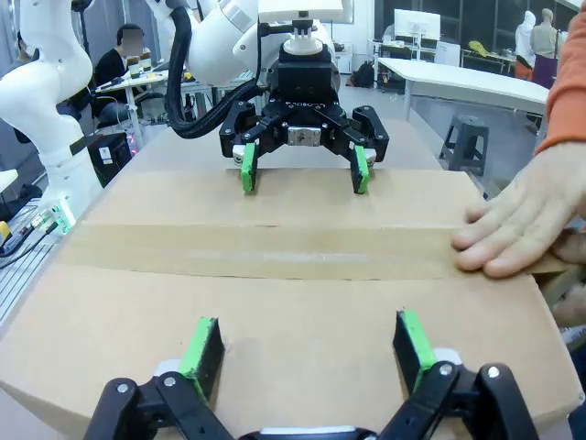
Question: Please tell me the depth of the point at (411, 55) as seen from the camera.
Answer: 3854 mm

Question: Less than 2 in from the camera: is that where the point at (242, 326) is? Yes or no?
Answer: no

